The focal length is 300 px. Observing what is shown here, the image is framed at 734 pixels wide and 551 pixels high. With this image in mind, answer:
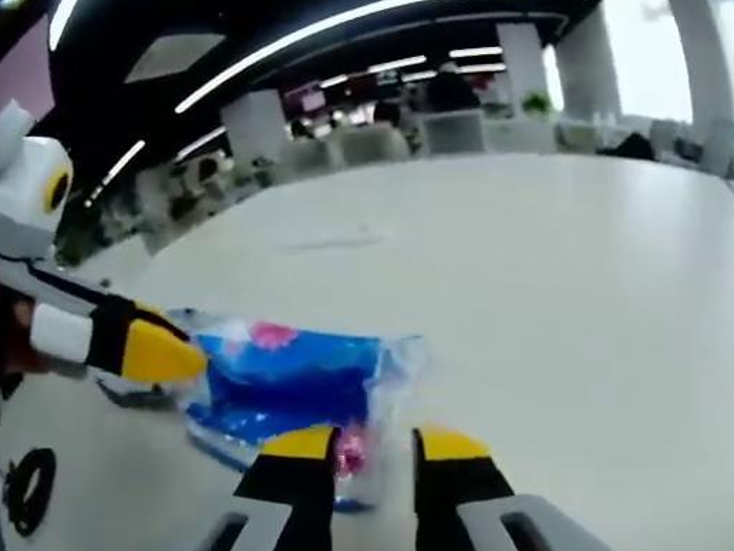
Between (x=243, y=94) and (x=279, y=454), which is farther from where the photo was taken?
(x=243, y=94)

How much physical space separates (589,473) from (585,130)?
10.131ft

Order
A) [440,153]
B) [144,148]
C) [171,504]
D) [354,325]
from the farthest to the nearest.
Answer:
[144,148] > [440,153] > [354,325] > [171,504]

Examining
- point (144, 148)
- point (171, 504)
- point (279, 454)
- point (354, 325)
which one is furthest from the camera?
point (144, 148)

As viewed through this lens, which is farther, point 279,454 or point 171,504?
point 171,504

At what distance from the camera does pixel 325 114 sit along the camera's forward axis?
3.146 metres

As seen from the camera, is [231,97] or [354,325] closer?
[354,325]

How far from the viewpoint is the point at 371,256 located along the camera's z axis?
316mm

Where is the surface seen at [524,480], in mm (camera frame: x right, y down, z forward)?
(66, 84, 91)

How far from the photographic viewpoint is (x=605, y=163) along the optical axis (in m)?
0.542

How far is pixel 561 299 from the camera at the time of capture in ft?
0.604

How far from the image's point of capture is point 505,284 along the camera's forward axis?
0.718 feet

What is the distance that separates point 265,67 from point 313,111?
88.57 inches

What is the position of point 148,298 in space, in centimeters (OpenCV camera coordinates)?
(-36.5, 3.1, 40.8)

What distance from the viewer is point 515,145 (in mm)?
2548

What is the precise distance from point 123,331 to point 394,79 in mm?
3417

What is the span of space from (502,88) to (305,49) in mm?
3321

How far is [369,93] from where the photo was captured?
2856 mm

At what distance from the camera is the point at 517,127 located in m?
2.475

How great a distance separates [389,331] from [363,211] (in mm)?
307

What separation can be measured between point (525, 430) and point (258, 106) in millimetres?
5724

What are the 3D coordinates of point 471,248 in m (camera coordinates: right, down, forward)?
(0.102, -0.027, 0.282)

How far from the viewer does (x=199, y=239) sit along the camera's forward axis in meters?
0.671
